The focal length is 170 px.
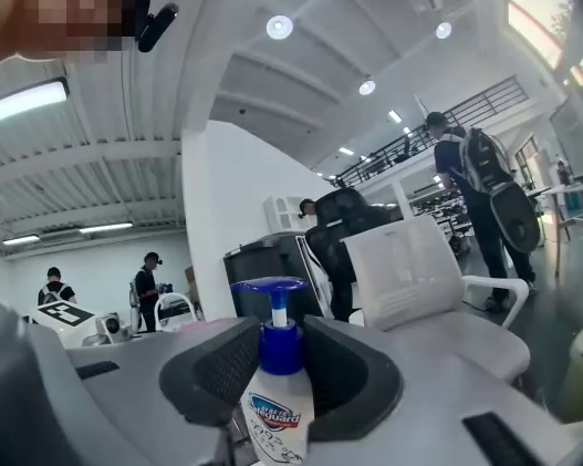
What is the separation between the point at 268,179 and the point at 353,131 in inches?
184.95

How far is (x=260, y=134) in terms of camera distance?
555.8cm

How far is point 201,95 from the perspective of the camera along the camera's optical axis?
1068mm

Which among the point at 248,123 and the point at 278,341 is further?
the point at 248,123

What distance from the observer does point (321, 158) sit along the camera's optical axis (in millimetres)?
6737

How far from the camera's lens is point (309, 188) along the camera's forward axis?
136.45 inches

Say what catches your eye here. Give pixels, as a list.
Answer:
- soap dispenser [276, 413]

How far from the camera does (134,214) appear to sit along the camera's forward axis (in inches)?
105.97

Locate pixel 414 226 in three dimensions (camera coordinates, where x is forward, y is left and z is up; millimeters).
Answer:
(678, -562, 31)

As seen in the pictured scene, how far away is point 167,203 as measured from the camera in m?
2.870

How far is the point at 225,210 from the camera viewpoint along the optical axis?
7.345 feet

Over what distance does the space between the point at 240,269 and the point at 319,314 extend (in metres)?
0.696

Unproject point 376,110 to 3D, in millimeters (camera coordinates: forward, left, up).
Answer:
(4664, -2952, 4168)

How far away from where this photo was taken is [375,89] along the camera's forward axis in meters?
4.194

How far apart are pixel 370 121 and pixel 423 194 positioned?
3.069m

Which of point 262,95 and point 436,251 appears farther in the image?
point 262,95

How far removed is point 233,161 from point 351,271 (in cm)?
253.5

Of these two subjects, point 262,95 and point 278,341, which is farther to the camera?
point 262,95
